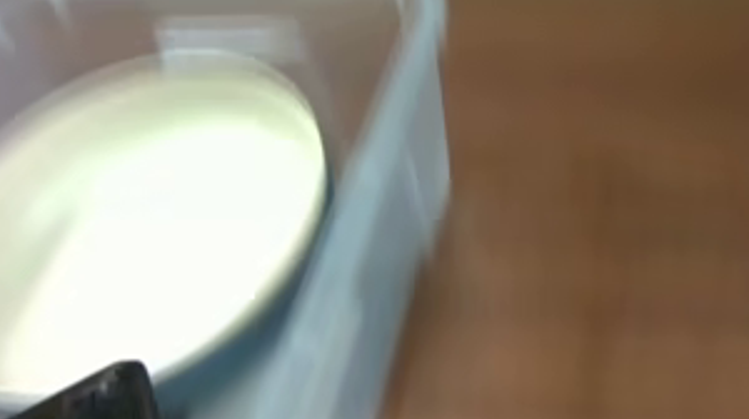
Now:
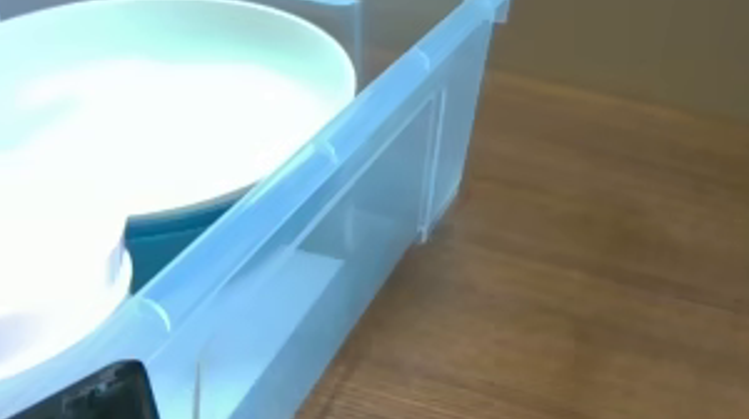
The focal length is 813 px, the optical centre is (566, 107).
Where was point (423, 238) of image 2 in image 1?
[427, 255]
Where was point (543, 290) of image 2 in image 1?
[548, 278]
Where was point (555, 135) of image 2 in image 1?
[533, 81]
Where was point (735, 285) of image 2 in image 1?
[724, 222]
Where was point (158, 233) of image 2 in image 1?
[193, 372]
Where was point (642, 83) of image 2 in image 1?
out of view
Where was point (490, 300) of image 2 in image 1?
[503, 303]
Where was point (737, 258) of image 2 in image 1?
[723, 188]
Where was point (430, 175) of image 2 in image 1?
[419, 205]
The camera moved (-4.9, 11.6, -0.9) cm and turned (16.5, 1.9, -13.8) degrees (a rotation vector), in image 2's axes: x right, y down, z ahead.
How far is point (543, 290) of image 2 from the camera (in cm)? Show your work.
Same point in image 1: (548, 278)
Lens distortion: small
With the camera's turn undone = (548, 278) rotated by (-16.5, -1.9, 13.8) degrees = (442, 530)
Shift in y = 530 - 290 = 240 px
Pixels from centre = 530 - 107 = 423 px
Depth = (focal length · move down - pixels from centre · move ahead) / shift = (813 · 11.6 - 423 · (-0.9)) / 240 = (9430.8 - (-380.7)) / 240 = 9811.5 / 240 = 40.9 cm
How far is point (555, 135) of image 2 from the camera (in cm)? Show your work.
Same point in image 1: (533, 81)
Lens distortion: small
With the camera's turn undone = (533, 81) rotated by (-16.5, -1.9, 13.8) degrees = (483, 307)
Shift in y = 307 - 135 = 172 px
Pixels from centre = 307 - 107 = 200 px
Depth = (focal length · move down - pixels from centre · move ahead) / shift = (813 · 11.6 - 200 · (-0.9)) / 172 = (9430.8 - (-180)) / 172 = 9610.8 / 172 = 55.9 cm
